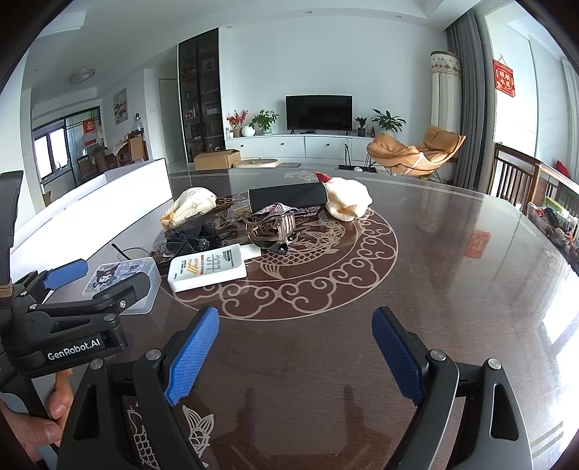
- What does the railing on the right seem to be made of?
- Dark brown wood
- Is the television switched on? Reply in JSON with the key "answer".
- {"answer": "no"}
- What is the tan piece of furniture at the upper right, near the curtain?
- It is a lounge chair.
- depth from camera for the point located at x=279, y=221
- roughly 261 millimetres
